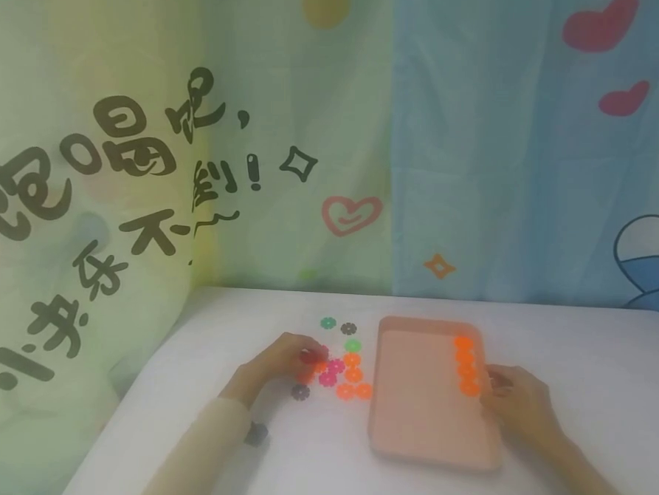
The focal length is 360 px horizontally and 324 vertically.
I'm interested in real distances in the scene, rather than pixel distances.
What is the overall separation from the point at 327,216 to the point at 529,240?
1.202 ft

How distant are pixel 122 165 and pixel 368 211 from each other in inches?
16.96

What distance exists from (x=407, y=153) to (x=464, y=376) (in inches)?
16.87

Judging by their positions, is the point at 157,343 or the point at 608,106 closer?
the point at 608,106

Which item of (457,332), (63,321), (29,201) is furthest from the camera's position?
(457,332)

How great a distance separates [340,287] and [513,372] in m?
0.415

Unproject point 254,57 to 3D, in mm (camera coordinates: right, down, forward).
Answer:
(-112, -315, 542)

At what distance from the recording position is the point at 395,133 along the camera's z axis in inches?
22.80

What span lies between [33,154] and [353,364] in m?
0.594

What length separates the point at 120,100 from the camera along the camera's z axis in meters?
0.494

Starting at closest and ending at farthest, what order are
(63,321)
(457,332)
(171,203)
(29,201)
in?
(29,201) < (63,321) < (171,203) < (457,332)

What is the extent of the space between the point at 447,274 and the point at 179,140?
0.560 metres

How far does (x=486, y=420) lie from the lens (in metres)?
0.565

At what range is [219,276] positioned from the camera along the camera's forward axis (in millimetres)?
840

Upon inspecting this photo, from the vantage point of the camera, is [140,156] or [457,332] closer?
[140,156]

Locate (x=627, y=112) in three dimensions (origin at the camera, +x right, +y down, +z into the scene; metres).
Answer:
(0.413, -0.208, 0.520)

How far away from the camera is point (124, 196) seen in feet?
1.858

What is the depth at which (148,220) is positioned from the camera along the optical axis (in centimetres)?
60.7

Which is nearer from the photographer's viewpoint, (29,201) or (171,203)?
(29,201)

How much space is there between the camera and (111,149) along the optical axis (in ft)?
1.730

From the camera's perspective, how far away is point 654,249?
0.674m

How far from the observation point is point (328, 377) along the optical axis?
0.646m

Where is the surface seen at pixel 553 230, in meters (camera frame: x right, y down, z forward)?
(0.389, -0.034, 0.645)
